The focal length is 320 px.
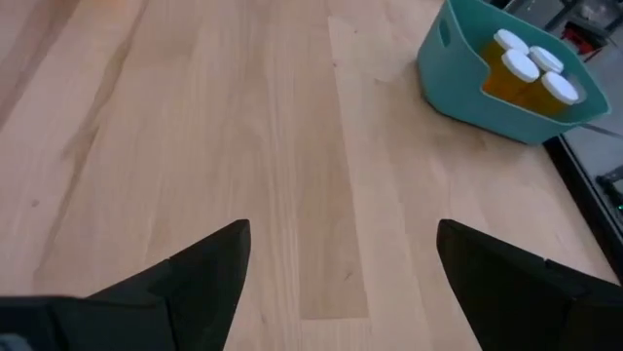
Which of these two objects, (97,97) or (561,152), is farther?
(561,152)

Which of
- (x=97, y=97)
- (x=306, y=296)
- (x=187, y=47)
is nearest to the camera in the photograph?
(x=306, y=296)

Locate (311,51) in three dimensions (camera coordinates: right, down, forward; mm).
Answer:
(-3, -136, 341)

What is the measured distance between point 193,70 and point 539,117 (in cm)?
35.8

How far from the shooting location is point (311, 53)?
339 millimetres

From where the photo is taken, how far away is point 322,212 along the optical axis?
23.9 centimetres

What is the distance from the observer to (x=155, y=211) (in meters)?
0.196

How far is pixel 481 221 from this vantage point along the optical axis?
0.296 meters

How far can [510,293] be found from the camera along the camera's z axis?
0.072 metres

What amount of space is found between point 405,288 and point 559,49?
39.4 cm

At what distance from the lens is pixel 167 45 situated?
271 millimetres

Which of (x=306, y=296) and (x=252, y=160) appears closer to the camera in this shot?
(x=306, y=296)

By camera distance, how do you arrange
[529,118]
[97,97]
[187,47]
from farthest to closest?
[529,118] → [187,47] → [97,97]

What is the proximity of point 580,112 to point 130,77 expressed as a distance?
469mm

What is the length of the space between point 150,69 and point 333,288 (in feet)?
0.718

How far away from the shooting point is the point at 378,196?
0.877ft

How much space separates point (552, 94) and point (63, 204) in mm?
465

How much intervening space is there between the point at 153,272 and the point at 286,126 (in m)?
0.214

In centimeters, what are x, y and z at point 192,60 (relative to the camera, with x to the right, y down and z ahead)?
(-10.5, -10.0, 27.2)

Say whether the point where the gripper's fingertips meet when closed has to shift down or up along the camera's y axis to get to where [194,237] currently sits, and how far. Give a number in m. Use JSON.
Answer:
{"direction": "down", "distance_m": 0.019}

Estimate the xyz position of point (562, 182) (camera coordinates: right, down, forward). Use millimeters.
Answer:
(304, 7, 383)

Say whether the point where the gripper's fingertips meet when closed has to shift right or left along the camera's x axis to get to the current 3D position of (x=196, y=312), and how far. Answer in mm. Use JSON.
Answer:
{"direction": "left", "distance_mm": 36}

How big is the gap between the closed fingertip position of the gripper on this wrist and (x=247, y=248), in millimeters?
33

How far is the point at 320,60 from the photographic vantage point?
0.338 meters

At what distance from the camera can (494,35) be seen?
0.378m

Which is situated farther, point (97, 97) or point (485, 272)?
point (97, 97)

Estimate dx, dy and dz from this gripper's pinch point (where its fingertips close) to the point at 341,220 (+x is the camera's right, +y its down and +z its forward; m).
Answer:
(0.010, 0.015, 0.132)
